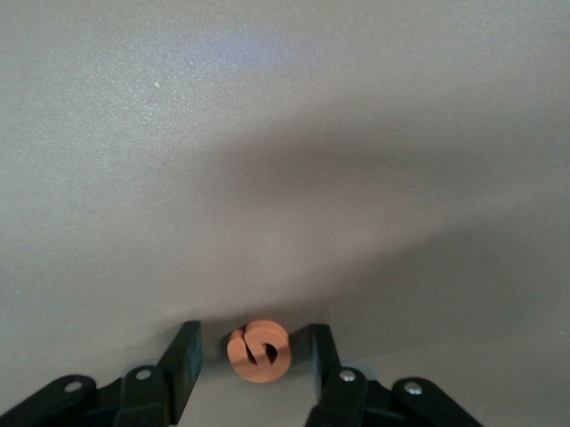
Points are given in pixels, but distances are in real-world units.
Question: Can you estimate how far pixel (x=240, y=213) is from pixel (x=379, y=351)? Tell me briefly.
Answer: Close to 3.3 in.

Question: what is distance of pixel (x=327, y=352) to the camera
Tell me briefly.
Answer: Roughly 5.2 in from the viewpoint.

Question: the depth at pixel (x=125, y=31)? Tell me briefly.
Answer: I'd say 5.1 in.

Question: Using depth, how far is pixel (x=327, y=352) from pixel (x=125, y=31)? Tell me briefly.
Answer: It's about 5.4 in.

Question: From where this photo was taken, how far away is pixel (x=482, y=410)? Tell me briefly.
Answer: Around 6.4 in.

